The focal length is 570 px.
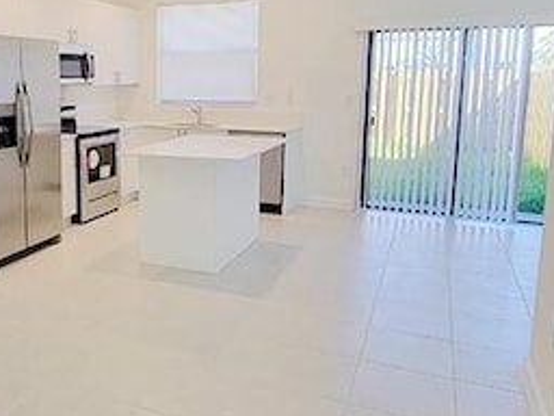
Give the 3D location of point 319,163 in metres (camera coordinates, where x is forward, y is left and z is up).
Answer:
(6.69, -0.40, 0.53)

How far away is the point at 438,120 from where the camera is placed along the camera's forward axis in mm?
6440

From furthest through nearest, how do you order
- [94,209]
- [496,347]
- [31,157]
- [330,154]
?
[330,154] > [94,209] > [31,157] > [496,347]

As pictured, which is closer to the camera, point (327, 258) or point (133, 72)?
point (327, 258)

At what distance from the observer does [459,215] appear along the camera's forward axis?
6634 millimetres

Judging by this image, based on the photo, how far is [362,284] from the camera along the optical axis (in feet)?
14.3

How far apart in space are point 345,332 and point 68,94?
4.08 meters

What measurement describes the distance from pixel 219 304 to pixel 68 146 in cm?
240

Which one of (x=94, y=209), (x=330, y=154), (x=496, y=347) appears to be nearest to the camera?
(x=496, y=347)

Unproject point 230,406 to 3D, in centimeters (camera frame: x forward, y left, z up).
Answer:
(268, 24, -88)

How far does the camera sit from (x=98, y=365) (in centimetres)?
289

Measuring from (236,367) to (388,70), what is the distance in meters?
4.37

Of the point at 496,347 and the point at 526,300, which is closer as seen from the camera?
the point at 496,347

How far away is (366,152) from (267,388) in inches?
165

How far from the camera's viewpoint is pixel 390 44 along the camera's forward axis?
641 cm

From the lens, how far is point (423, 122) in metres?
6.49

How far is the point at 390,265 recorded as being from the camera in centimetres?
485

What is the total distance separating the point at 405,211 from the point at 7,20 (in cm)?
459

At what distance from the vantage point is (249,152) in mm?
4343

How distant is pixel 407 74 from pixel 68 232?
3.93 metres

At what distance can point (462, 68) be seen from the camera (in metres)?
6.29

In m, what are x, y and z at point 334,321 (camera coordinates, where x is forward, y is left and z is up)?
(3.69, -0.29, -0.67)
